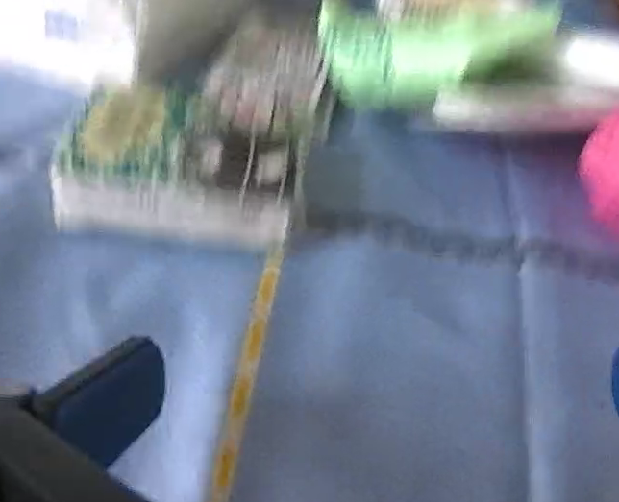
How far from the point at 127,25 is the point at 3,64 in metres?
0.074

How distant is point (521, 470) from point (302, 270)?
0.297 feet

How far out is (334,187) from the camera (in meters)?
0.255

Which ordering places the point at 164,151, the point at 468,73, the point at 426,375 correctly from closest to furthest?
1. the point at 426,375
2. the point at 164,151
3. the point at 468,73

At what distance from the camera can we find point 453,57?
0.255 metres

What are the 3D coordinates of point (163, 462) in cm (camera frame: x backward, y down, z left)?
(-16.9, 5.2, 3.6)

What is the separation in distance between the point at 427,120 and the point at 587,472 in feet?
0.560

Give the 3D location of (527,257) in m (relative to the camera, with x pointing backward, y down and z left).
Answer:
(-0.240, 0.003, -0.075)

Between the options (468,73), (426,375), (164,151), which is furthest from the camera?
(468,73)

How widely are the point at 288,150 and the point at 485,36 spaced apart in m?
0.092

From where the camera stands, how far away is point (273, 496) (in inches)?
6.52

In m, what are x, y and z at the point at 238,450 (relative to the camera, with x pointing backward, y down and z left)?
(-0.174, 0.050, 0.018)

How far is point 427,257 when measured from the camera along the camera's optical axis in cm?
23.4

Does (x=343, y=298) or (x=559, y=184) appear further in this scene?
(x=559, y=184)

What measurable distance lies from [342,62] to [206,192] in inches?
3.57

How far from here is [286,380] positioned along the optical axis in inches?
7.55

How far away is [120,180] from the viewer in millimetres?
210

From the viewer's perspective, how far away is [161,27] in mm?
277

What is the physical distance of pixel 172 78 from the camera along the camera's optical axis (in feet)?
0.972

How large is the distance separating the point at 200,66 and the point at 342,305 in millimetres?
146

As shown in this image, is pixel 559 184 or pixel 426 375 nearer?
pixel 426 375

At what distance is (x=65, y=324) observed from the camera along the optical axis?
19.5 centimetres

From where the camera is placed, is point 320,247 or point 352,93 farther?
point 352,93
